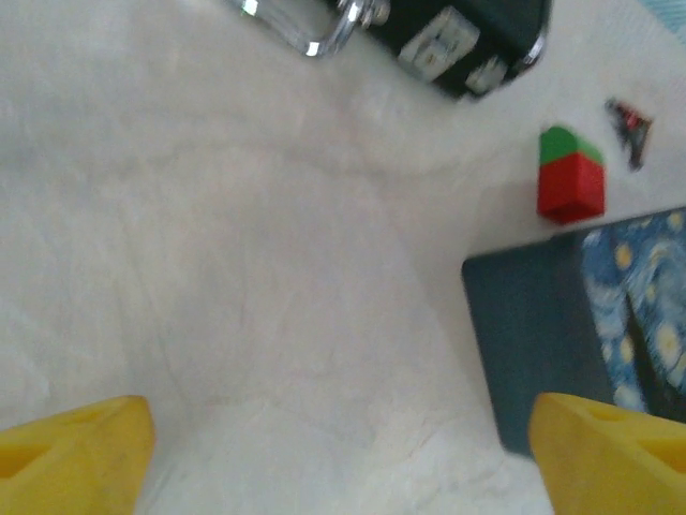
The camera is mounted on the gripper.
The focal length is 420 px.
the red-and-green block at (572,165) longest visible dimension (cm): 6.5
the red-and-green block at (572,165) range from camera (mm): 290
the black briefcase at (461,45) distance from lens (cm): 22.8
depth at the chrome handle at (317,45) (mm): 224
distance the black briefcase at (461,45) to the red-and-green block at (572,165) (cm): 12.6
